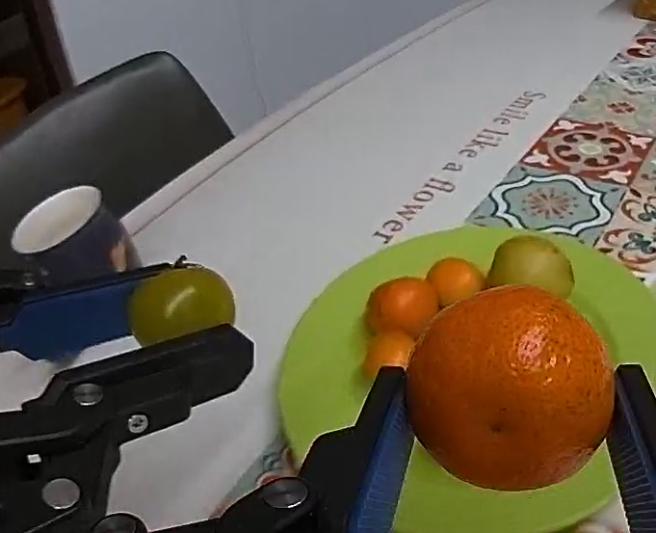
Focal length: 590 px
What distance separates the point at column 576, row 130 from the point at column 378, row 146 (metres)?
0.19 m
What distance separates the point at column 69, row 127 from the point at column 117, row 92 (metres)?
0.07 m
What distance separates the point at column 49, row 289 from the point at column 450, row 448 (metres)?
0.11 m
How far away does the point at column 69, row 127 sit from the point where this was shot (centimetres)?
57 cm
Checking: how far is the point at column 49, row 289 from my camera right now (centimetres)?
15 cm
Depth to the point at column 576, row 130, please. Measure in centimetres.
50 cm
